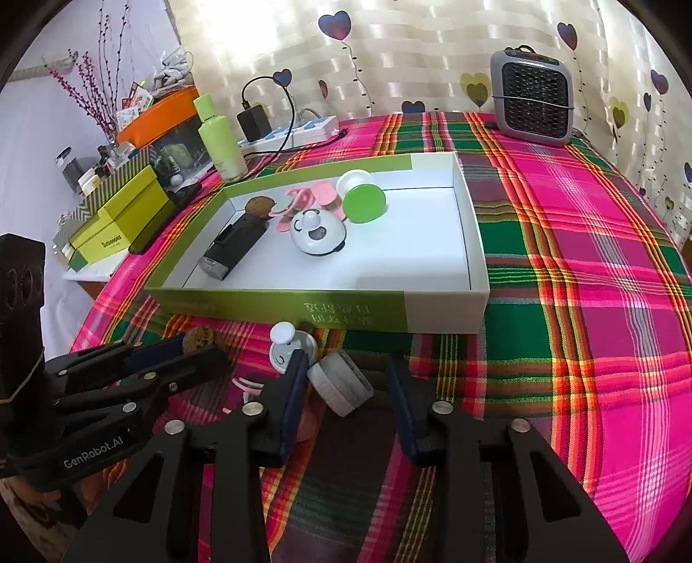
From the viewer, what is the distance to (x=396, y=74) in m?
0.370

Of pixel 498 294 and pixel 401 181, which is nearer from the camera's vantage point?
pixel 498 294

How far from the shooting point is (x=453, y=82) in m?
0.366

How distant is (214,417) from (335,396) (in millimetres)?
83

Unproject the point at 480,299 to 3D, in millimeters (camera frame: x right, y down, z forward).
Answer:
(59, 4, 104)

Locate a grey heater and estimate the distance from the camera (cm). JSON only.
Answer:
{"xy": [533, 102], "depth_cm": 20.7}

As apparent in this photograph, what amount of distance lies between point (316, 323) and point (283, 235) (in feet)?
0.352

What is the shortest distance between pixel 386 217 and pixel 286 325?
0.124m

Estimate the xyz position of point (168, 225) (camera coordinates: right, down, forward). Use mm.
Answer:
(-275, -103, 343)

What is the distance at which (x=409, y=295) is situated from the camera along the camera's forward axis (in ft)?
0.367

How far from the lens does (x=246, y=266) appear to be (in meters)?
0.211

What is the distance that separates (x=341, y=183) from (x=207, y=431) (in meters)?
0.191

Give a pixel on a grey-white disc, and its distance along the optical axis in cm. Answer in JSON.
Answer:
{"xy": [339, 383], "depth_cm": 10.8}

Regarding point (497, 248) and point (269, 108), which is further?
point (269, 108)

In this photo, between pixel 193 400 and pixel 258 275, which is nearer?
pixel 193 400

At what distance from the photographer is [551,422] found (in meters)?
0.084

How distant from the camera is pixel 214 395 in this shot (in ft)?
0.462

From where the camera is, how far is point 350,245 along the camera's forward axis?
193mm

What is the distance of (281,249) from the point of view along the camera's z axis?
212mm
